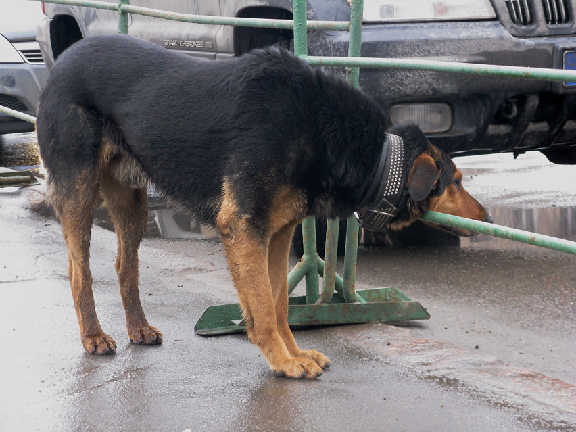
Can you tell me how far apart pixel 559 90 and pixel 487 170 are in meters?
3.99

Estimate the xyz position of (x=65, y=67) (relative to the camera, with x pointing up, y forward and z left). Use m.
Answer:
(0.78, 3.14, 1.17)

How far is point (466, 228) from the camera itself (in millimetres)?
2594

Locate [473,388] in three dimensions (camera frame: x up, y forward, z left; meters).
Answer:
(-0.75, 2.60, -0.81)

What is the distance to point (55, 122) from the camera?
310cm

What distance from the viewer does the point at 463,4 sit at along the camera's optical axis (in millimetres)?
4039

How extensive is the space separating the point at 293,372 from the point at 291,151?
1.01m

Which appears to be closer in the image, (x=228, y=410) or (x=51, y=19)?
(x=228, y=410)

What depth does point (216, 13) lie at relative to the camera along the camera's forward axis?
4.77 metres

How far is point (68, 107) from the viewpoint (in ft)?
10.1

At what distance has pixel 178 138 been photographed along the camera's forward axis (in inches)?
116

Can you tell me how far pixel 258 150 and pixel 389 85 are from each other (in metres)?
1.57

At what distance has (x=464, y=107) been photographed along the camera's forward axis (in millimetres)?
3980

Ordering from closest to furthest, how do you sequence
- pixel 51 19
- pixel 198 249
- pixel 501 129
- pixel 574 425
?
pixel 574 425
pixel 501 129
pixel 198 249
pixel 51 19

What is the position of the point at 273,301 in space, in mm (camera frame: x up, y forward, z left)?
(-409, 2867, 70)

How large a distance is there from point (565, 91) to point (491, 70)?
1.88m

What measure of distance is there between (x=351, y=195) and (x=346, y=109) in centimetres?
41

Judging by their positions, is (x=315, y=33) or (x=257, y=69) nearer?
(x=257, y=69)

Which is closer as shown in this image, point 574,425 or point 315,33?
point 574,425

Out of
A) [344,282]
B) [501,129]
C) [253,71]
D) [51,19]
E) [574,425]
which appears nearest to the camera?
[574,425]

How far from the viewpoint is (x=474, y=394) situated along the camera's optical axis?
254 cm

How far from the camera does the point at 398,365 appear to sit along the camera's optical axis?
284 centimetres

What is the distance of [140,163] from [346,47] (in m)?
1.66
